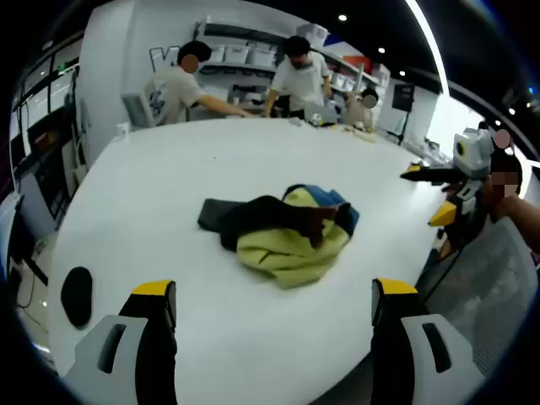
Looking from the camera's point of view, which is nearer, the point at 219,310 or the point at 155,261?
the point at 219,310

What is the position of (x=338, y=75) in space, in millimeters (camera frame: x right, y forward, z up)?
(1162, 2489, 2314)

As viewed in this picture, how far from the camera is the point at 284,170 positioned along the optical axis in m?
0.527

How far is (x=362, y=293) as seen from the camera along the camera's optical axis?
235mm

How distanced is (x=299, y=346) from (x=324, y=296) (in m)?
0.084

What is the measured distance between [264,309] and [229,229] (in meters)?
0.125

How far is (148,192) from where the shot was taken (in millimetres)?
347

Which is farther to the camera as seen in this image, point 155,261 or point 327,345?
point 155,261

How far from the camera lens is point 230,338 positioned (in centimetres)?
16.5

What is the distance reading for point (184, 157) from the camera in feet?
1.682

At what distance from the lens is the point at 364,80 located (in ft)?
9.957

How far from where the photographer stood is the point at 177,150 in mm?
552

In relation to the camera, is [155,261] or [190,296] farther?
[155,261]

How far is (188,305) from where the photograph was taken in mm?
186

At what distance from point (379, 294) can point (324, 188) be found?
415 mm

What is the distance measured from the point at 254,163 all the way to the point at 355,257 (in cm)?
38.9

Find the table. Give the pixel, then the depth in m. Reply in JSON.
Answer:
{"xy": [169, 169], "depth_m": 0.443}

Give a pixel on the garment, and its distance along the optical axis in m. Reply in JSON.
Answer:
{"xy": [283, 229], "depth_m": 0.255}

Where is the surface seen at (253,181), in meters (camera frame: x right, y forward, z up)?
(-0.052, 0.445, 0.055)
